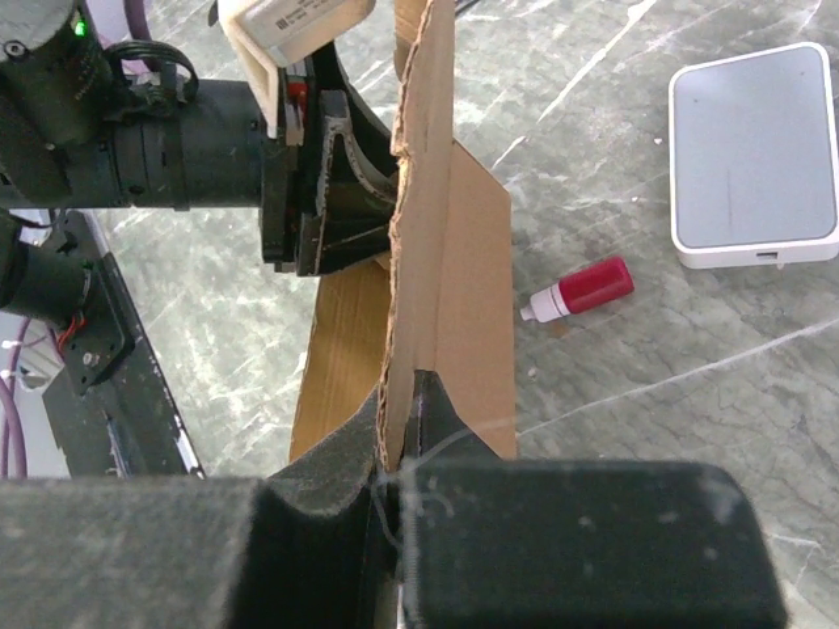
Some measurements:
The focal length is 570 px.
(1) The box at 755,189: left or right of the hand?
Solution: Right for the box at 755,189.
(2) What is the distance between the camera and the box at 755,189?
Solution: 26.0 centimeters from the camera.
